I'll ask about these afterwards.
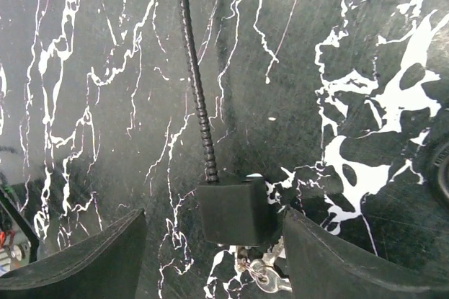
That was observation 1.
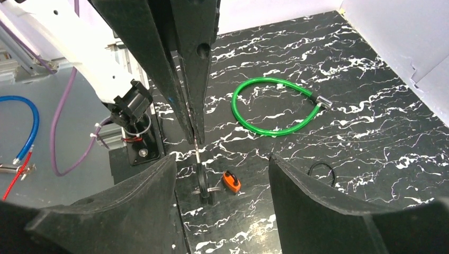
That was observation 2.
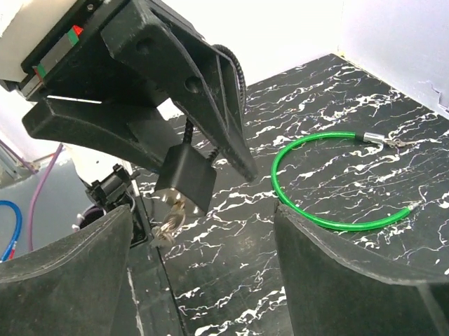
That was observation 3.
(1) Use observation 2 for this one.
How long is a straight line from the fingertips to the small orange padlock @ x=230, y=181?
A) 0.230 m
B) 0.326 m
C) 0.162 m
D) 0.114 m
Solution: B
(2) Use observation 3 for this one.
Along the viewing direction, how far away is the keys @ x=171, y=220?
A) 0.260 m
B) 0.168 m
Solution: B
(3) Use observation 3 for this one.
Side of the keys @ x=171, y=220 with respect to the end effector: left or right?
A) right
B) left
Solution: B
